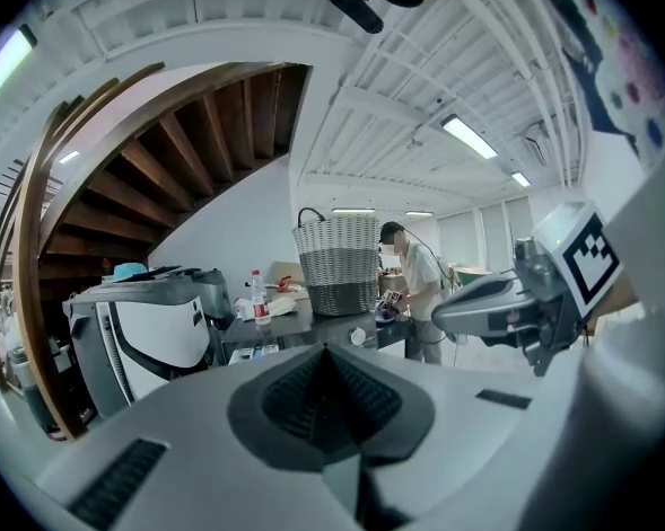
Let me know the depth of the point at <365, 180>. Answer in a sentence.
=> It's about 3.05 metres away.
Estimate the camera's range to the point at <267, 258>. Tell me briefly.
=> Somewhere near 1.89 metres.
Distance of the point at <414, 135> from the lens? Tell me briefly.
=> 1.51 metres or so.
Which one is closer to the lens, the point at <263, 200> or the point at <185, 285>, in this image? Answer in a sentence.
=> The point at <185, 285> is nearer.
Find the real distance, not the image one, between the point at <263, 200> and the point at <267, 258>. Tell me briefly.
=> About 0.70 metres, straight-line.
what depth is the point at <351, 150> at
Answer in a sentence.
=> It's about 2.11 metres away.
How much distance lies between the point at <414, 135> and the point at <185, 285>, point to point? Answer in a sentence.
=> My estimate is 2.40 metres.
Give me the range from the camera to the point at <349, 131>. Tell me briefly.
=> About 1.71 metres.
